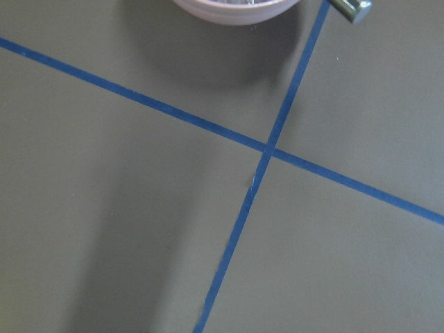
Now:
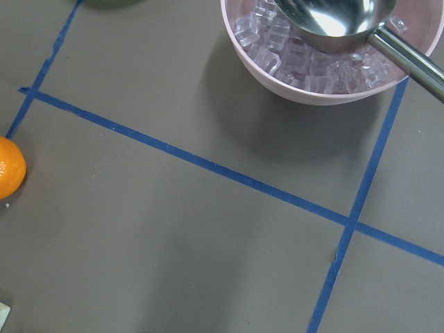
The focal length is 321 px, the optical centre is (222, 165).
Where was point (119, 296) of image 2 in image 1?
[38, 226]
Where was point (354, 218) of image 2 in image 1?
[272, 144]
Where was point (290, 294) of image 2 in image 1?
[209, 218]
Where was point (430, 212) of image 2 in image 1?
[343, 138]
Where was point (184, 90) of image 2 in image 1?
[100, 13]
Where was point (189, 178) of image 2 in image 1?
[107, 107]
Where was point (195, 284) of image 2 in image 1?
[115, 211]
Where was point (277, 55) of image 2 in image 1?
out of view
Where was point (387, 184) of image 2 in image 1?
[304, 112]
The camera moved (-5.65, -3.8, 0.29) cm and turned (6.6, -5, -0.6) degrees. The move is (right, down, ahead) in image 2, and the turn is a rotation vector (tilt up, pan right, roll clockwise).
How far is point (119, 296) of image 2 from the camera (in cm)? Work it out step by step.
Same point in image 1: (38, 226)
Lens distortion: small
With the camera's turn undone = (38, 226) rotated by (-6.6, 5, 0.6) degrees = (68, 260)
Disparity in x = 68 - 119 = -51 px
Pixels from centre = 68 - 222 = -154 px
Depth = (focal length * move right - pixels from centre * move ahead) / disparity = (321 * (-5.65) - (-154) * 0.29) / (-51) = (-1813.65 - (-44.66)) / (-51) = -1768.99 / (-51) = 34.7 cm
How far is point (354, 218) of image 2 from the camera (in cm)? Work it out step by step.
Same point in image 1: (272, 144)
Lens distortion: small
With the camera's turn undone = (272, 144) rotated by (-6.6, 5, 0.6) degrees = (301, 182)
Disparity in x = 301 - 354 = -53 px
Pixels from centre = 301 - 222 = 79 px
Depth = (focal length * move right - pixels from centre * move ahead) / disparity = (321 * (-5.65) - 79 * 0.29) / (-53) = (-1813.65 - 22.91) / (-53) = -1836.56 / (-53) = 34.7 cm
